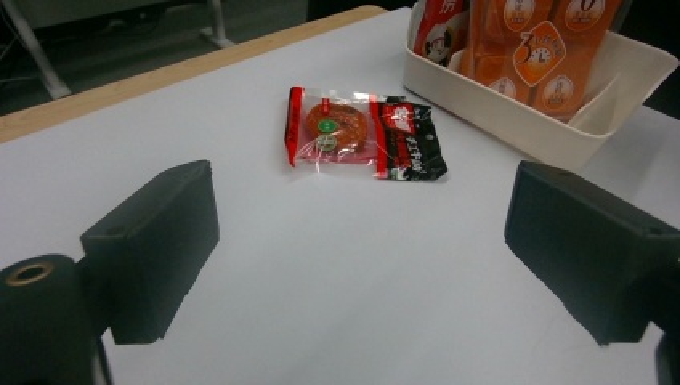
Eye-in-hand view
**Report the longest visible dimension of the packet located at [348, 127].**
5.9 inches

